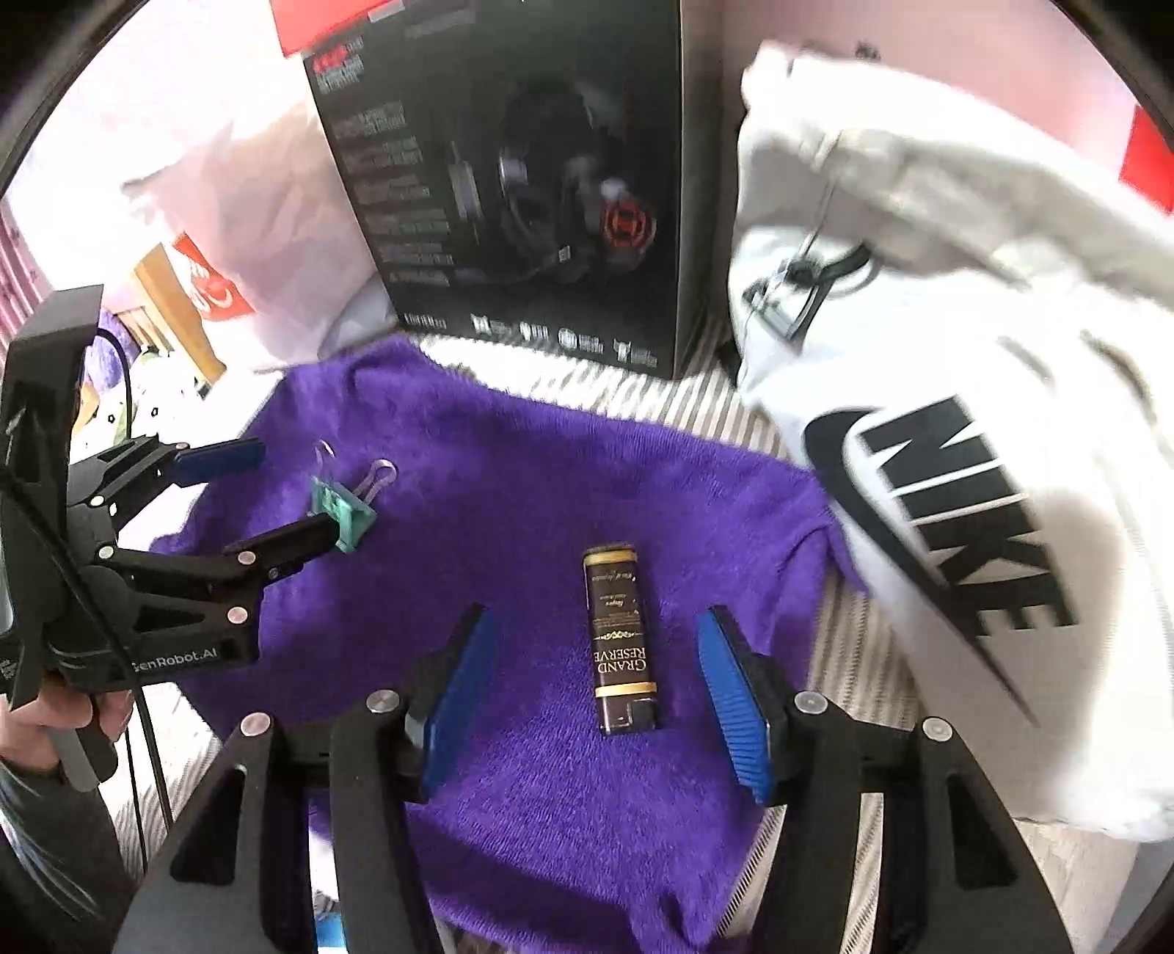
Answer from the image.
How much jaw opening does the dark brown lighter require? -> 22 mm.
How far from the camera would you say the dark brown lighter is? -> 167 mm.
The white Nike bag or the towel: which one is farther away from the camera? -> The towel.
